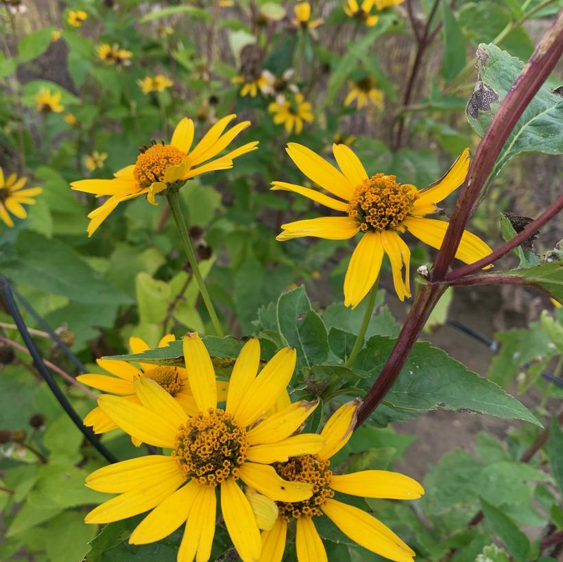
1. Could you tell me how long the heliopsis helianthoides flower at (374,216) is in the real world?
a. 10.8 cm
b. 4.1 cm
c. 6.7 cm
c
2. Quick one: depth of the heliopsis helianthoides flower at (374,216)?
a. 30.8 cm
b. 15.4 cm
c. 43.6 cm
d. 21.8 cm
d
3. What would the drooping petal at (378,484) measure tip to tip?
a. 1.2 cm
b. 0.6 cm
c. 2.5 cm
c
